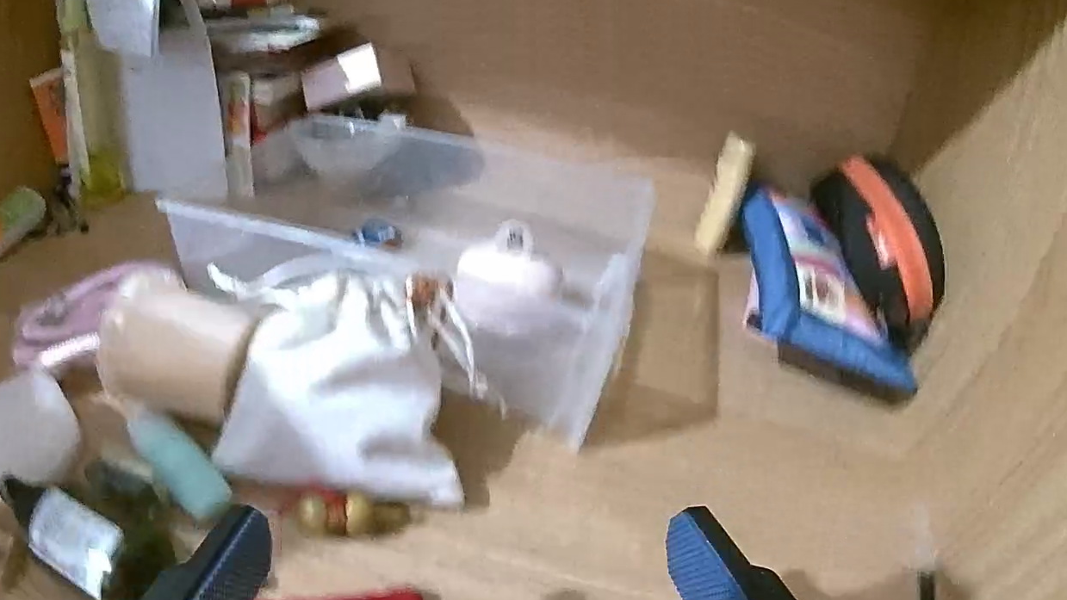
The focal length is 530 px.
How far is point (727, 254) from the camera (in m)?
0.410
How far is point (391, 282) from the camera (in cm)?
22.1
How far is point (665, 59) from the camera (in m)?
0.353
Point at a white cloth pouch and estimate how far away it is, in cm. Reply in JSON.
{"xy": [338, 392], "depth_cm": 19.2}
